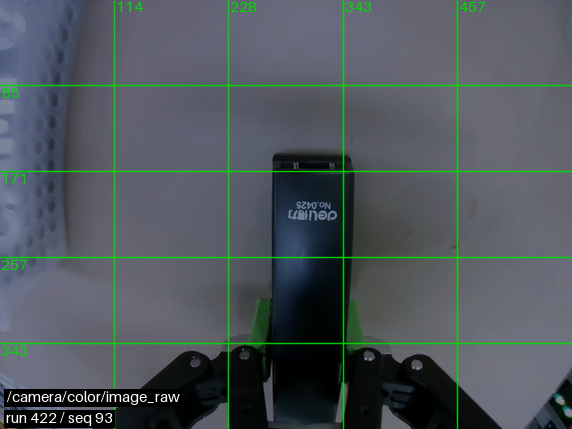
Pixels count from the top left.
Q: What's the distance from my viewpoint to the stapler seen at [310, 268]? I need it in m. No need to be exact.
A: Around 0.11 metres
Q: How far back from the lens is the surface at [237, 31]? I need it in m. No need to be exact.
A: Around 0.13 metres
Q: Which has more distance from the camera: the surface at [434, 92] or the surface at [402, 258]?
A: The surface at [402, 258]
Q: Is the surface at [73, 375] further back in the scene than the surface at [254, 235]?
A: Yes
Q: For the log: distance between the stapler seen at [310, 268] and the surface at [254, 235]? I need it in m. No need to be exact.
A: Around 0.06 metres
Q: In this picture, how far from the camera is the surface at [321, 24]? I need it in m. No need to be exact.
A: Around 0.13 metres
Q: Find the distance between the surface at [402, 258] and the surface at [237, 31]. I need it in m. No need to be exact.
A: Around 0.14 metres
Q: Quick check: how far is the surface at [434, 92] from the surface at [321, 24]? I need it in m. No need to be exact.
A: Around 0.06 metres
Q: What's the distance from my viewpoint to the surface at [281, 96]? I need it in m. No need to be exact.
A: Around 0.14 metres
